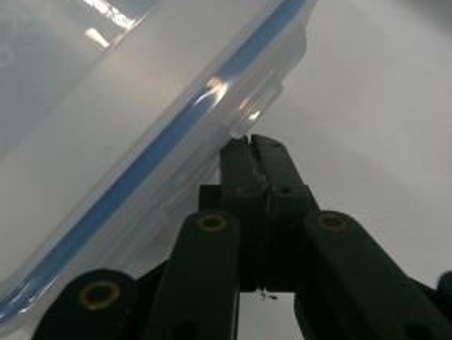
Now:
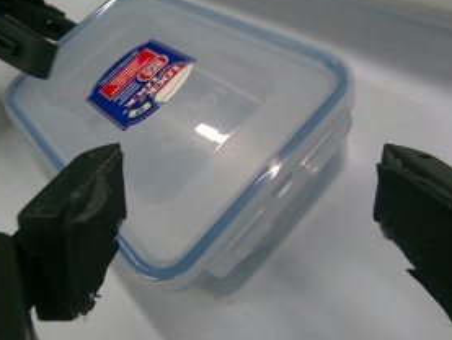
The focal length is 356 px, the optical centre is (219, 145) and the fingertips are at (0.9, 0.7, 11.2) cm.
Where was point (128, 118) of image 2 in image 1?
out of view
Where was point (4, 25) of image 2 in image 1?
out of view
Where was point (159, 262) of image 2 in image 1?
out of view
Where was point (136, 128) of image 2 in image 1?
out of view
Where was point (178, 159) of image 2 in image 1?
[2, 91]
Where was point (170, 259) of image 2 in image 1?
out of view
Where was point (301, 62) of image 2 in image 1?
out of view
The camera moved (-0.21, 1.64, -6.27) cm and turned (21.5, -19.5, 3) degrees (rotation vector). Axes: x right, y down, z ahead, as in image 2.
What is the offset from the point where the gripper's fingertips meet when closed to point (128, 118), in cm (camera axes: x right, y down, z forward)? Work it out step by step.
In image 1: out of view, so can't triangulate
Estimated depth ≈ 17.3 cm
Right of the camera = (x - centre x) × depth / focal length = (128 - 219) × 17.3 / 356 = -4.4 cm
Down from the camera = (y - centre y) × depth / focal length = (118 - 145) × 17.3 / 356 = -1.3 cm
Offset = (right, down, depth) - fingertips = (-4.4, -1.3, 17.3) - (0.9, 0.7, 11.2) = (-5.3, -2.0, 6.1) cm
Between the fingers? no
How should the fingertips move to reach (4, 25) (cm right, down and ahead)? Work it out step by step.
In image 1: out of view, so can't triangulate
Estimated depth ≈ 20.2 cm
Right of the camera ≈ -12.4 cm
Down from the camera ≈ -6.9 cm
Offset = (right, down, depth) - fingertips = (-12.4, -6.9, 20.2) - (0.9, 0.7, 11.2) = (-13.3, -7.6, 9.0) cm
Between the fingers? no
